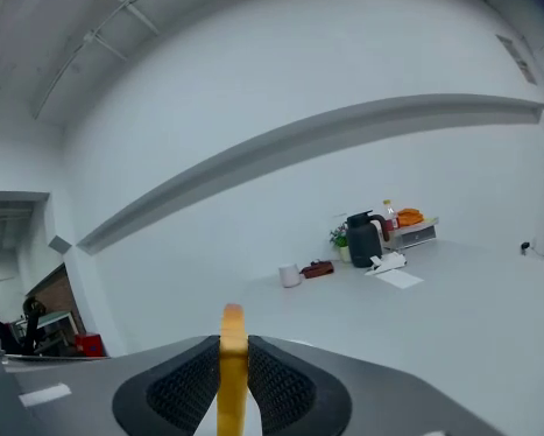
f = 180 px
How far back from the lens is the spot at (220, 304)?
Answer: It's roughly 98.4 cm from the lens.
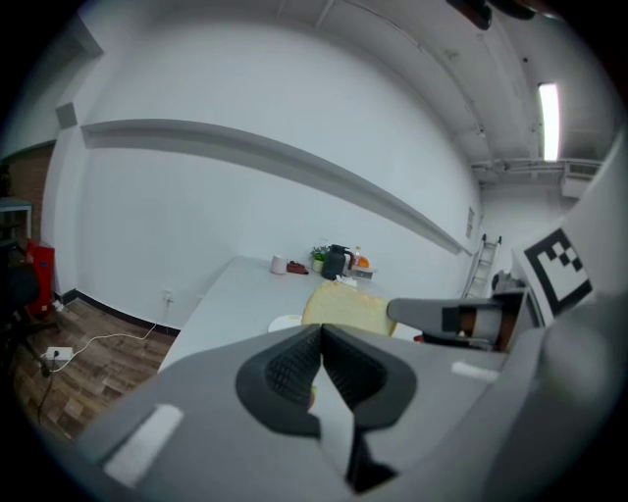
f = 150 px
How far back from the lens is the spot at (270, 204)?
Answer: It's roughly 88.7 cm from the lens.
